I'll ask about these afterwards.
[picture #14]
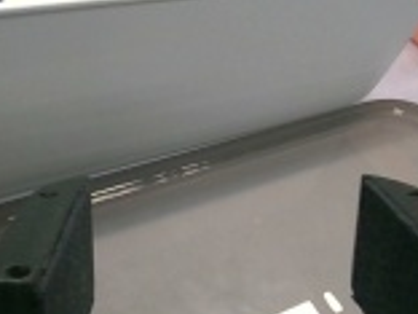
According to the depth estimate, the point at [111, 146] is 19 cm from the camera.
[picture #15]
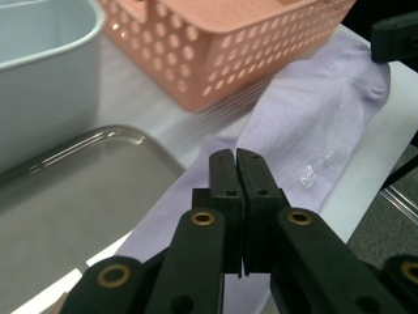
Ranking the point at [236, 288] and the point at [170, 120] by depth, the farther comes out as the point at [170, 120].
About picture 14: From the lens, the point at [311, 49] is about 21 cm away.
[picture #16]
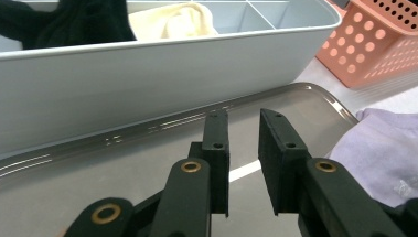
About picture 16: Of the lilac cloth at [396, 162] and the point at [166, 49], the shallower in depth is the point at [166, 49].
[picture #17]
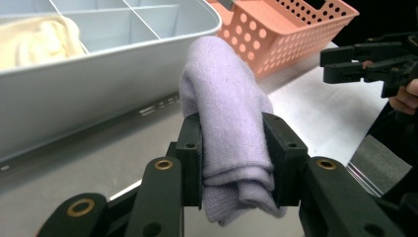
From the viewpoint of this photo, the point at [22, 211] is 13 cm away.
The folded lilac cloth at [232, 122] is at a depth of 8 cm.
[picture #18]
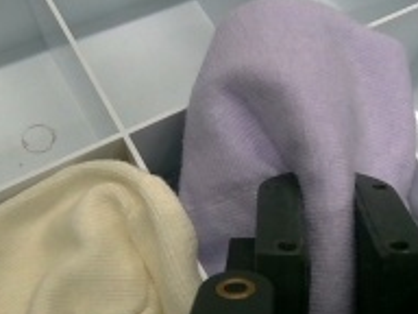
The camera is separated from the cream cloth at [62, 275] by 10 cm.
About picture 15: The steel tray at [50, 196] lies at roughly 16 cm from the camera.
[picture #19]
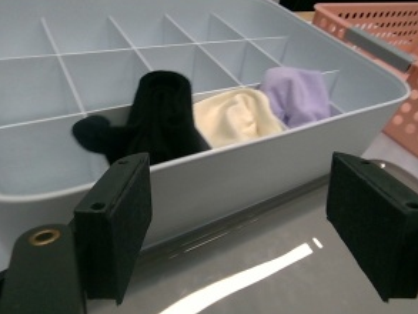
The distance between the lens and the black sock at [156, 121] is 17 cm.
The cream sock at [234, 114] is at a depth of 22 cm.
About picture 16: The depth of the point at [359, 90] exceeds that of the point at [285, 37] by 11 cm.
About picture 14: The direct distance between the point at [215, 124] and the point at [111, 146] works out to 4 cm.
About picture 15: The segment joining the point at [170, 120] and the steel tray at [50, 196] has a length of 10 cm.
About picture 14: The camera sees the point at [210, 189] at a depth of 21 cm.
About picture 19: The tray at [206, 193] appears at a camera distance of 18 cm.
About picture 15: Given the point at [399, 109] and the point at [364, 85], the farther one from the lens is the point at [399, 109].
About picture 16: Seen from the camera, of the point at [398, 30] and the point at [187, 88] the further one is the point at [398, 30].
